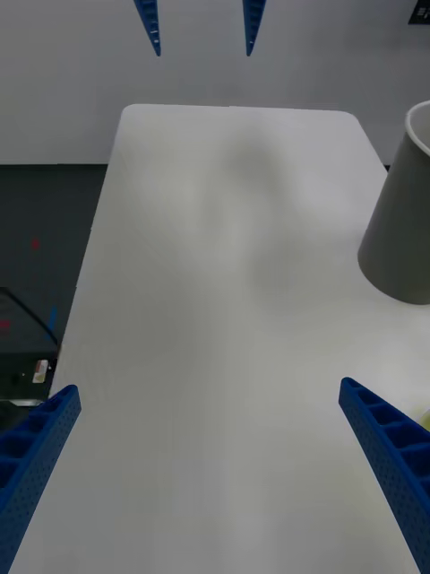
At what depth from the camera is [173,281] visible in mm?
543

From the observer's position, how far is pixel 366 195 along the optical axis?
711 mm

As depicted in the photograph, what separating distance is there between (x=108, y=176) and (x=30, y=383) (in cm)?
66.0

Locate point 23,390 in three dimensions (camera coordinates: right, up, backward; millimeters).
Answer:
(-531, -284, -988)

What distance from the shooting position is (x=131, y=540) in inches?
13.32

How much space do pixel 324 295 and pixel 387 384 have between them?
0.506ft

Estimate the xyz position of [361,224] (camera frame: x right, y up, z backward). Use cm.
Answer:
(28.1, 12.2, -65.5)

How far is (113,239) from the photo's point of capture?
1.943 feet

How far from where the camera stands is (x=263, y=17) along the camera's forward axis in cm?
144.9

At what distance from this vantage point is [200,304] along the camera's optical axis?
1.702 feet

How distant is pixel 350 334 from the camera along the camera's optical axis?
50.5 cm

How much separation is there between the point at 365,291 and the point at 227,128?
0.527 m

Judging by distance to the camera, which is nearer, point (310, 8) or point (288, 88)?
point (310, 8)

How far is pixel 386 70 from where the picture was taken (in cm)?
165.7

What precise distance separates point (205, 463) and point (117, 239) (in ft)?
1.233

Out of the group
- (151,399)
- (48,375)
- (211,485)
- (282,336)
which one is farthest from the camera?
(48,375)

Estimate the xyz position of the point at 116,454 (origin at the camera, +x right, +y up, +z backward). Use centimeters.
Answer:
(-10.5, -18.1, -38.7)

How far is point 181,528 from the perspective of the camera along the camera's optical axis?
347 millimetres

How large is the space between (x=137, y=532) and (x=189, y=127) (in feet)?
2.613

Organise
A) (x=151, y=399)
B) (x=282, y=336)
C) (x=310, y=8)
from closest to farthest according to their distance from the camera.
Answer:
(x=151, y=399) < (x=282, y=336) < (x=310, y=8)

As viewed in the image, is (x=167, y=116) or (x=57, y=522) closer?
(x=57, y=522)

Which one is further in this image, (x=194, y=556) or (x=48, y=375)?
(x=48, y=375)
